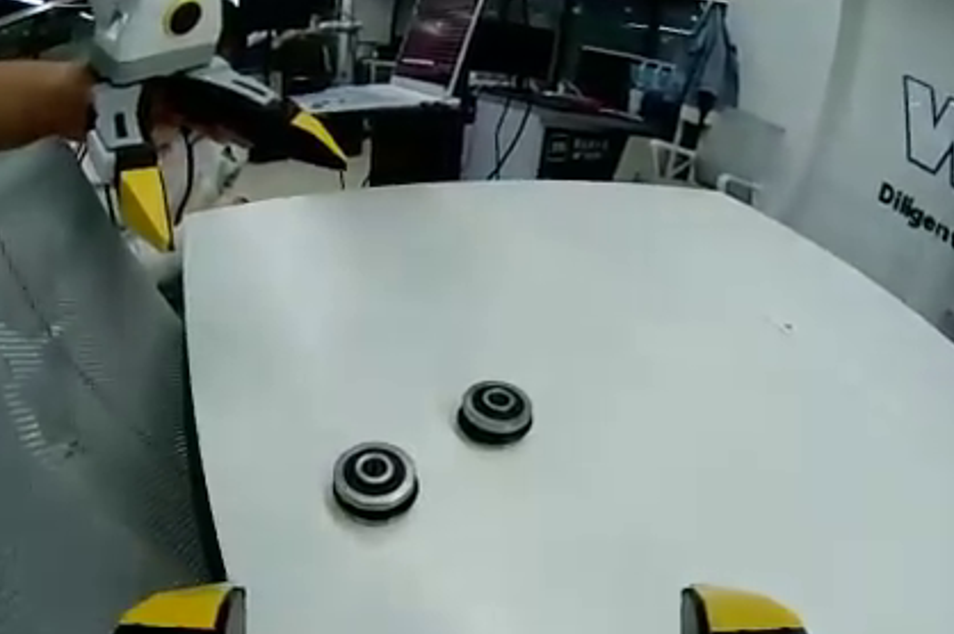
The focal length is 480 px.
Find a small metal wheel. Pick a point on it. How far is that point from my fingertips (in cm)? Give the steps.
Where the fingertips would meet: at (458, 585), depth ≈ 12.5 cm
Small metal wheel: at (375, 480), depth ≈ 22.9 cm
Ahead = object depth - fingertip depth = 22.9 - 12.5 = 10.4 cm
Right of the fingertips ≈ -3.8 cm
Down from the fingertips ≈ -0.6 cm
Total distance = √(ahead² + right² + down²) = √(10.4² + (-3.8)² + (-0.6)²) = 11.1 cm
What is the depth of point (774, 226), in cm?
86.7
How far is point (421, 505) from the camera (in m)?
0.243
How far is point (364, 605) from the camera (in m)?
0.194
